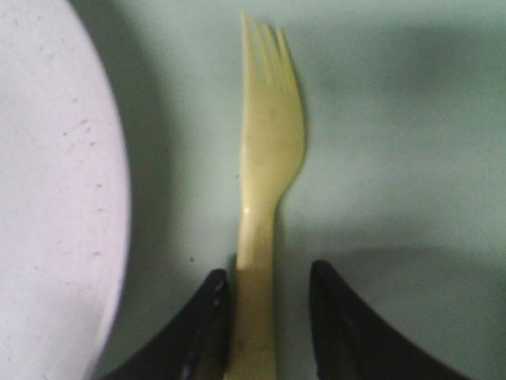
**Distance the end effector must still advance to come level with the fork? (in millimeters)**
26 mm

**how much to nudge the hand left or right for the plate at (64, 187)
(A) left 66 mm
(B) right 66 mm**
A

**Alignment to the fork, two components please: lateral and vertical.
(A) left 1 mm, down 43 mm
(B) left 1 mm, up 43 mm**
B

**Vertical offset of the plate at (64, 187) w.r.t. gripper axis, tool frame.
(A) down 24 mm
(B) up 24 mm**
B

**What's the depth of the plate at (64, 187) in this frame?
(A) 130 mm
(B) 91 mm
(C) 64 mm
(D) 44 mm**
A

